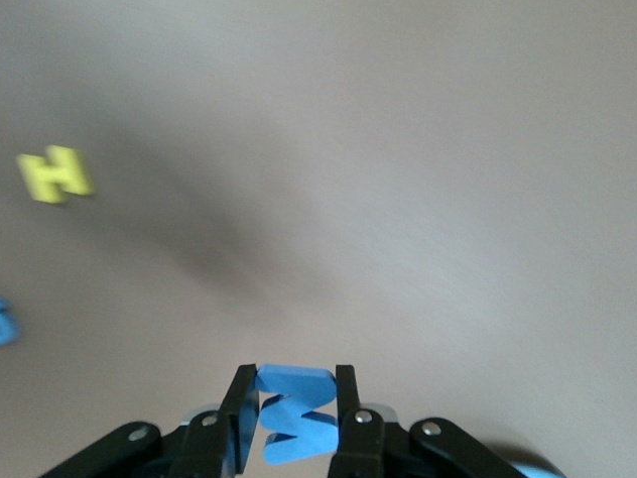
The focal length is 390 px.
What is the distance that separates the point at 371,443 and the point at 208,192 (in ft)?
0.69

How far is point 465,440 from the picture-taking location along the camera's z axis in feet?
0.34

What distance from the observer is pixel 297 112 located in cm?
26.6

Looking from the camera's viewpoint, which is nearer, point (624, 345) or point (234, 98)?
point (234, 98)

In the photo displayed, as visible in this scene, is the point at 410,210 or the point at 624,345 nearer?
the point at 410,210

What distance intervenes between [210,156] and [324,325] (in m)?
0.14

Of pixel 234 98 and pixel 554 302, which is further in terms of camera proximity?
pixel 554 302

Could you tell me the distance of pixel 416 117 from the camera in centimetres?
26.9

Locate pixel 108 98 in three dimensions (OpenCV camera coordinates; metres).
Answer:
(-0.140, -0.094, 0.259)

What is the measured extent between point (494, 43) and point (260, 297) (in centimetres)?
24.0

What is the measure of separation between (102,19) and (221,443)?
0.894 feet

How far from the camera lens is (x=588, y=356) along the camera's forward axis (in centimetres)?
29.9

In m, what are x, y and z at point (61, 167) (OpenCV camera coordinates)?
(-0.169, -0.047, 0.257)

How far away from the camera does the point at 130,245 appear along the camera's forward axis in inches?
10.73

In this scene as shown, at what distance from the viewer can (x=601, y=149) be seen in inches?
10.93

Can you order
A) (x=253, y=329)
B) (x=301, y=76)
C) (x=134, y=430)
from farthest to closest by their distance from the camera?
(x=253, y=329), (x=301, y=76), (x=134, y=430)

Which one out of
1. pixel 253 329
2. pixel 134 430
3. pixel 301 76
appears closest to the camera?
pixel 134 430

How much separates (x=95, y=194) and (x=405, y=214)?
21.6 cm

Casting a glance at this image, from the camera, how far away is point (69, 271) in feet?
0.90

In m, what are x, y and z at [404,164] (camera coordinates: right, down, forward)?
(0.060, -0.052, 0.273)

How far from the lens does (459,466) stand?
3.63 inches

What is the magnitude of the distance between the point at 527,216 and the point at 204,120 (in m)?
0.24

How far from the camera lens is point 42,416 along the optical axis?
286mm
